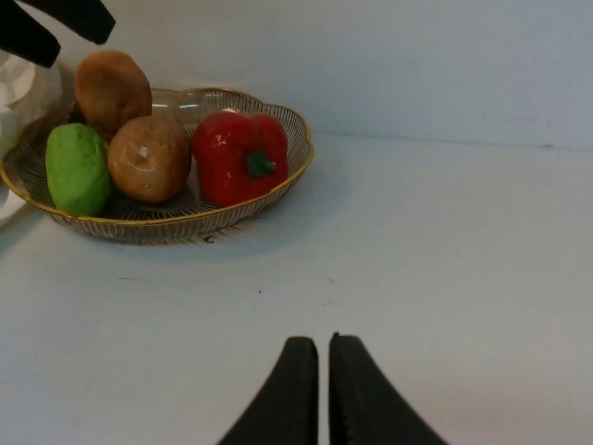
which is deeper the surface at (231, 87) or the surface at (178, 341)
surface at (231, 87)
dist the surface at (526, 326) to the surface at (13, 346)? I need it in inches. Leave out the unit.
12.1
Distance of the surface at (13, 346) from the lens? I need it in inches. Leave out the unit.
12.9
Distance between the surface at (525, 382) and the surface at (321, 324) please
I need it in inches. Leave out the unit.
4.7
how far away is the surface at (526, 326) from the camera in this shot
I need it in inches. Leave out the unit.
13.6
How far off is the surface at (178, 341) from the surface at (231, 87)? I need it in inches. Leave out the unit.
12.5
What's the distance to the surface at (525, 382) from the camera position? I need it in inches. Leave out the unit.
12.1
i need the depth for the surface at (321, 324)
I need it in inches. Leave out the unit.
13.6
